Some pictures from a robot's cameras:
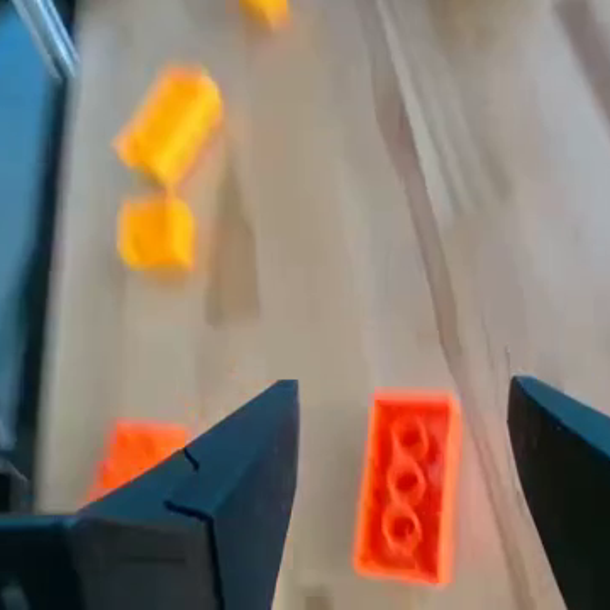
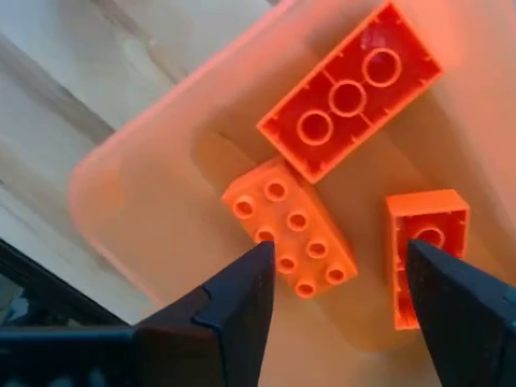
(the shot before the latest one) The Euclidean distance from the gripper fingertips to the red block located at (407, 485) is 0.104 m.
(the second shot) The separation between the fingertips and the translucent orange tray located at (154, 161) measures 0.105 m.
